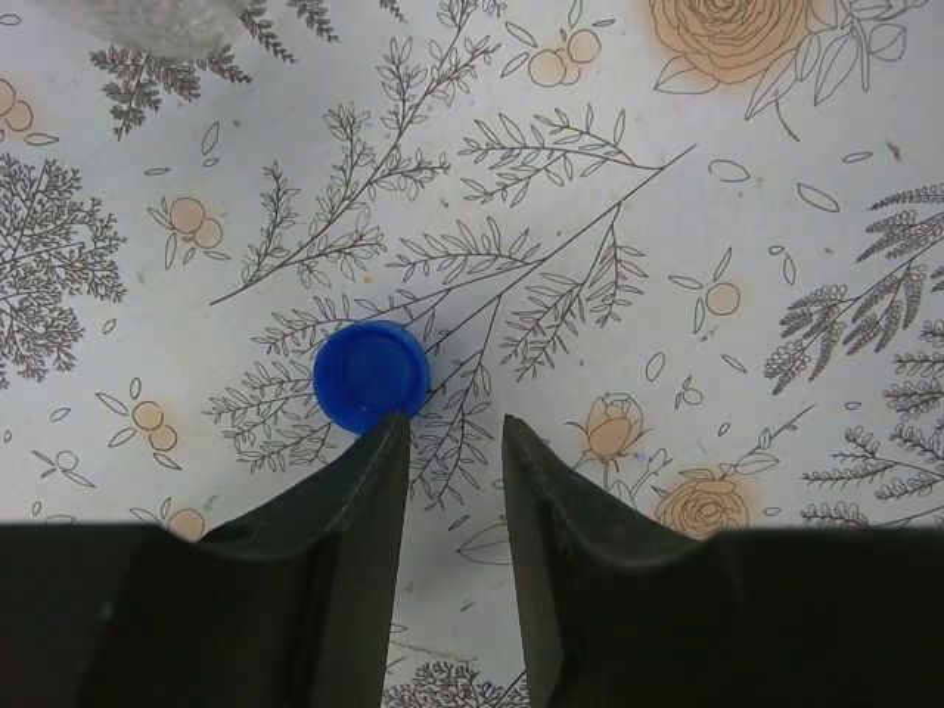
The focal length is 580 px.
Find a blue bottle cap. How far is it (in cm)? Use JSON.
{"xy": [372, 368], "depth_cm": 15.9}
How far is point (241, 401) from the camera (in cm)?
17.0
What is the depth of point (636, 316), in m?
0.159
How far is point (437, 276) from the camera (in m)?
0.160
